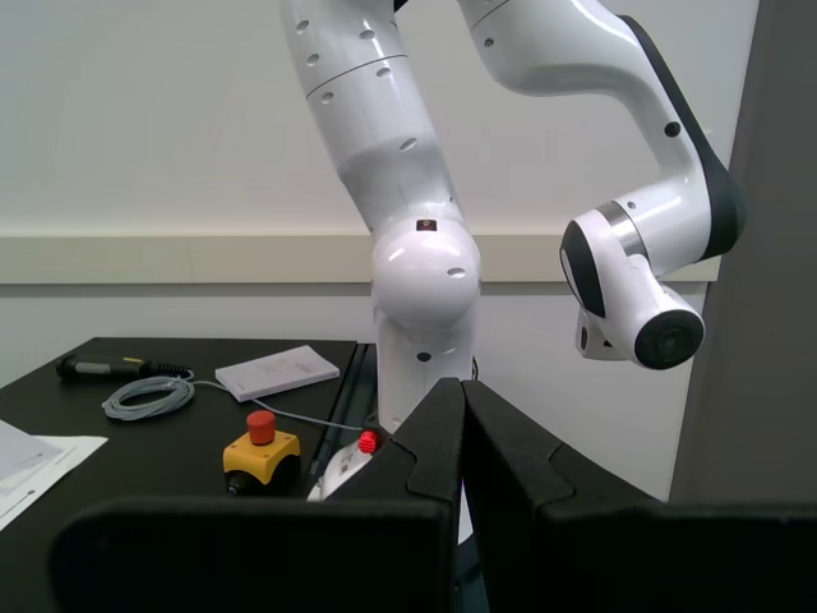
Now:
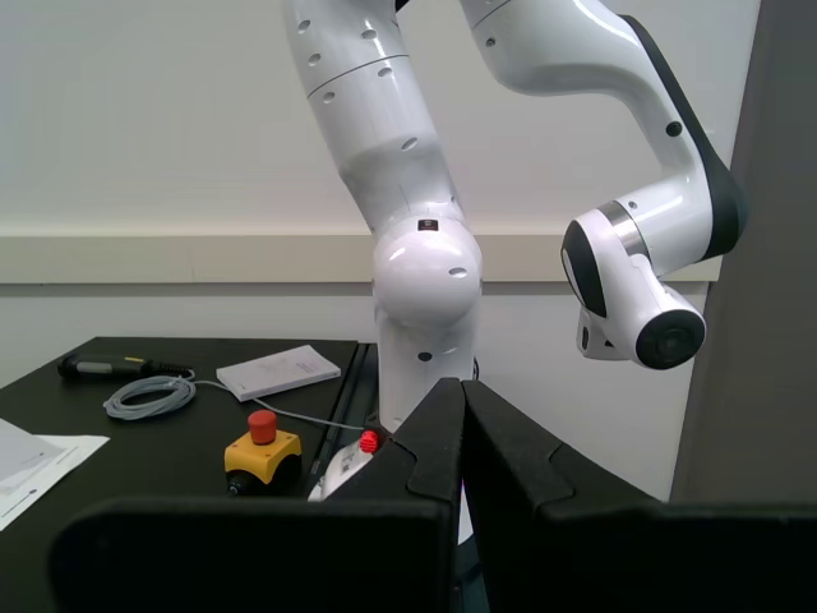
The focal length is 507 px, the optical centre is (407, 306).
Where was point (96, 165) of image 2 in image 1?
[129, 251]
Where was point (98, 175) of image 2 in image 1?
[128, 261]
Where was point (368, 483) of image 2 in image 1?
on the gripper
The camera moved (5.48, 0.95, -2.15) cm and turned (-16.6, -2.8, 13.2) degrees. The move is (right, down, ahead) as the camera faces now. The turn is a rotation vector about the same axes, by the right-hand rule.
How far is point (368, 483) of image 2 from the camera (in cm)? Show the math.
Match in image 1: it moves with the camera, so can't triangulate
Depth by eye ~ 6.4 cm
